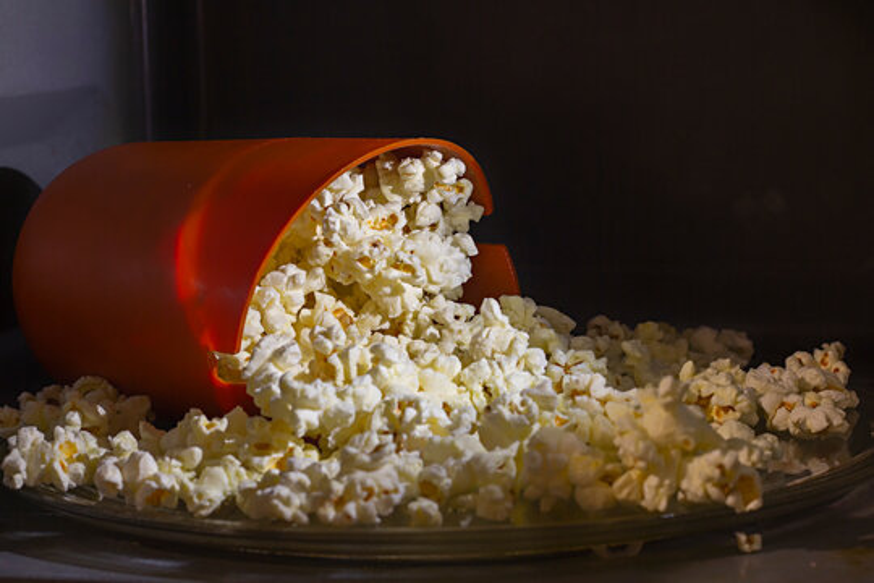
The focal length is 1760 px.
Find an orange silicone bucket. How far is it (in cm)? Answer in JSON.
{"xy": [183, 255], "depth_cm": 53.8}
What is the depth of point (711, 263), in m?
0.730
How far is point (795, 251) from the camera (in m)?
0.723
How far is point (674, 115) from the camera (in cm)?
71.9
